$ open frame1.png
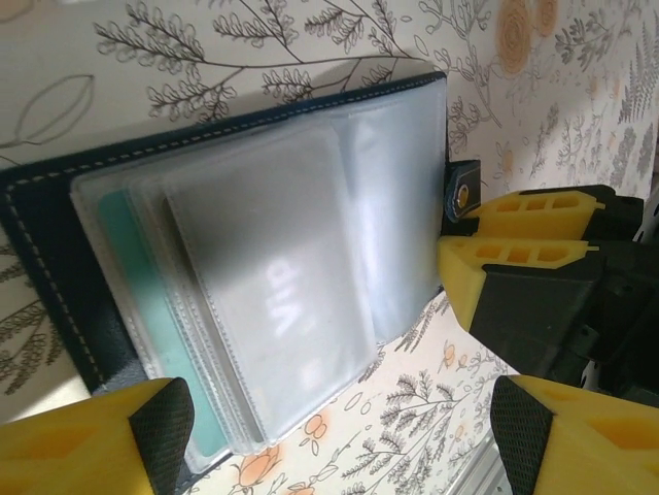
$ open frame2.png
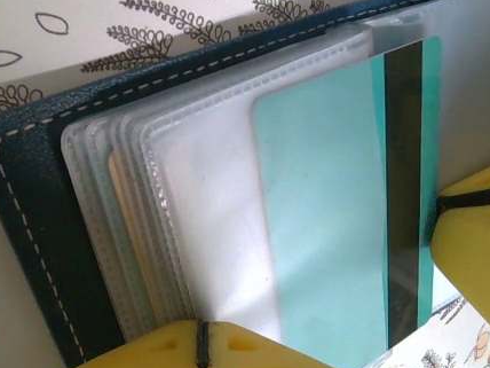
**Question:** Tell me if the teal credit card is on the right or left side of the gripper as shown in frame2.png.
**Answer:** Right.

